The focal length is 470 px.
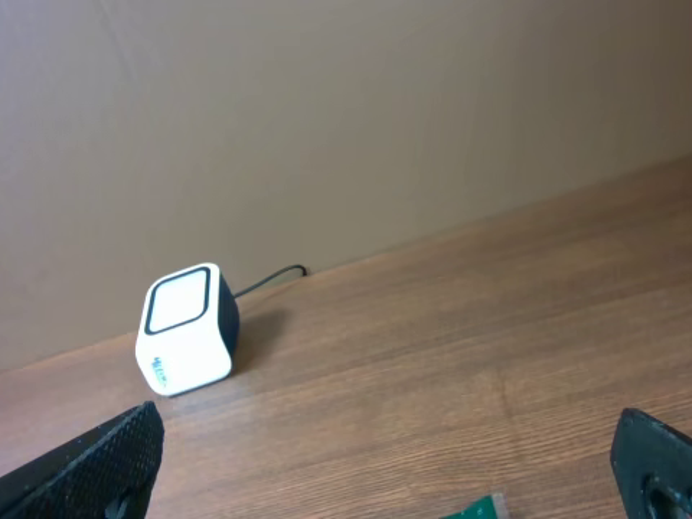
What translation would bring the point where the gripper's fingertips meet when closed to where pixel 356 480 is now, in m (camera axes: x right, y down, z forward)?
(-0.001, 0.115, 0.221)

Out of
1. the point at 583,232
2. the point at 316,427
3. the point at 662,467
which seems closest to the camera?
the point at 662,467

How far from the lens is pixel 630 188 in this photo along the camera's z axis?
0.536 m

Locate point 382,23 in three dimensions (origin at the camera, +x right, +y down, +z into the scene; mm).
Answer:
(42, -261, 513)

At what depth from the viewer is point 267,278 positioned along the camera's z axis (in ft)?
2.156

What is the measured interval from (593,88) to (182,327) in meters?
0.535

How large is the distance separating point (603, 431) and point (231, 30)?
20.48 inches

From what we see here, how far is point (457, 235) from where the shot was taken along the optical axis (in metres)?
0.593

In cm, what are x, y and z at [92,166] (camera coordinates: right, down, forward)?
(-30.7, -11.4, 59.8)

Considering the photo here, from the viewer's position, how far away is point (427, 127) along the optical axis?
1.838ft

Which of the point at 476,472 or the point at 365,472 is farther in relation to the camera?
the point at 365,472

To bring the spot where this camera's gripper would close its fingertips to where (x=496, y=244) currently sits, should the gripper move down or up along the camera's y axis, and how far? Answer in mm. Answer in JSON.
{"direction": "up", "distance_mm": 52}

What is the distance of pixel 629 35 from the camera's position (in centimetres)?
50.4

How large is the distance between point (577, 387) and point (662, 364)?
0.059 meters

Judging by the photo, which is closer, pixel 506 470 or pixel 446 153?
pixel 506 470

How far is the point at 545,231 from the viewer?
0.519 metres

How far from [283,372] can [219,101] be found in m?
0.320

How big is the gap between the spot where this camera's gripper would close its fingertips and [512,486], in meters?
0.220

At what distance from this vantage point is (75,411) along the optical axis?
0.550 meters

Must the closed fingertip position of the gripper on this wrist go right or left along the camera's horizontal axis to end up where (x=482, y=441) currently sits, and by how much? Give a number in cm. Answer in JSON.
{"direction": "right", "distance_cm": 8.2}

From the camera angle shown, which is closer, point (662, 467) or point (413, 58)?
point (662, 467)

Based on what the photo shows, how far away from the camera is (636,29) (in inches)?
19.74

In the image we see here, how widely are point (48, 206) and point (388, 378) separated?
1.634 feet

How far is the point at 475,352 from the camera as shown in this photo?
38.5 centimetres

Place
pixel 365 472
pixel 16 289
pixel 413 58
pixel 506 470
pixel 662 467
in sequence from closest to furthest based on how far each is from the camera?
pixel 662 467
pixel 506 470
pixel 365 472
pixel 413 58
pixel 16 289

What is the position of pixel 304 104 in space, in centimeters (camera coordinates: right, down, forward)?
(-4.7, -18.2, 55.5)

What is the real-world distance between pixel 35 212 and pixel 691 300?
727 mm
